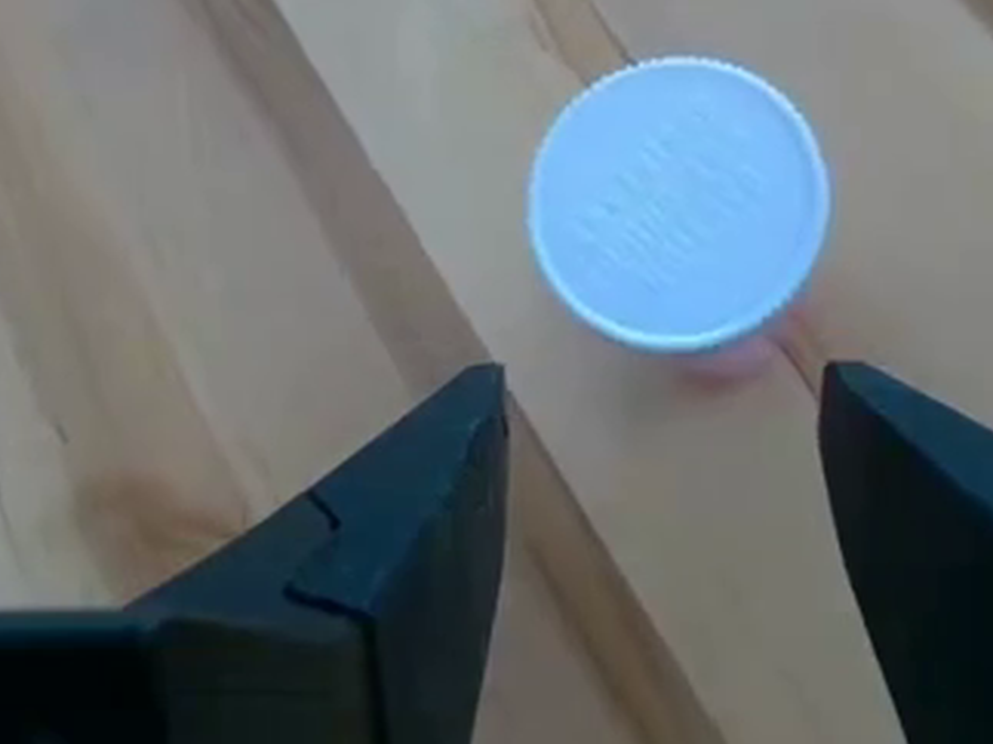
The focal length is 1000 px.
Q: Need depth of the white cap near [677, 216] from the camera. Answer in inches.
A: Approximately 3.6 in.
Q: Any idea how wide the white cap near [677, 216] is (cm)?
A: Probably around 2.7 cm.
